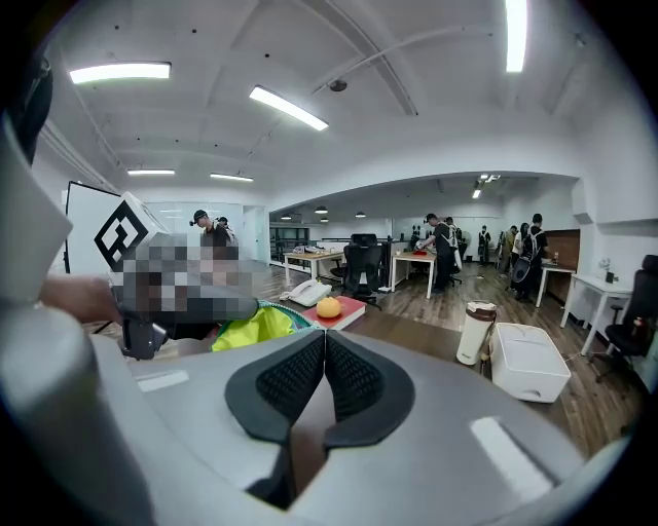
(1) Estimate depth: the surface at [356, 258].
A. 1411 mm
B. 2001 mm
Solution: B
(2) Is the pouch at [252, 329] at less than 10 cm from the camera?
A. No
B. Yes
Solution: A
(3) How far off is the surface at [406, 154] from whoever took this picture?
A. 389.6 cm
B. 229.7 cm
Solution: B
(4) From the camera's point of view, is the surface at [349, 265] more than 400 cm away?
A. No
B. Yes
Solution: A
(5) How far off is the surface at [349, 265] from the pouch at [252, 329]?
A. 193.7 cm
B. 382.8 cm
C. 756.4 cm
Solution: A
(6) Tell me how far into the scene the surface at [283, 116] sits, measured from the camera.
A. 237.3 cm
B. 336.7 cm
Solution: A
